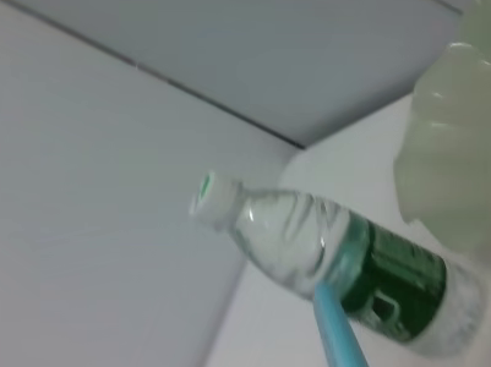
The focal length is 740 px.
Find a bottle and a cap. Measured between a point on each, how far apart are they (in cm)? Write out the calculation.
Bottle: at (399, 289), depth ≈ 42.1 cm
Cap: at (217, 202), depth ≈ 41.9 cm
Offset in the image plane ≈ 11.4 cm
Depth offset = 42.1 - 41.9 = 0.2 cm
Distance = sqrt(offset in the image plane^2 + depth offset^2) = sqrt(11.4^2 + 0.2^2) = 11.4 cm
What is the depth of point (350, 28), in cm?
65.2
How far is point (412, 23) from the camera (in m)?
0.611
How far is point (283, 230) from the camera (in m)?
0.421
